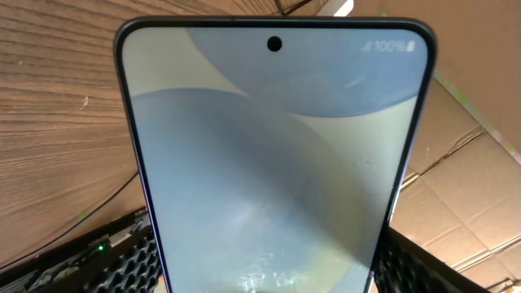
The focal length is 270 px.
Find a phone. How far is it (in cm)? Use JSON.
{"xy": [273, 102], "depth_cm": 6.7}
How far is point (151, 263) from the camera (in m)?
0.097
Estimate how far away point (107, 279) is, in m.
0.074
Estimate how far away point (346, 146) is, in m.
0.073
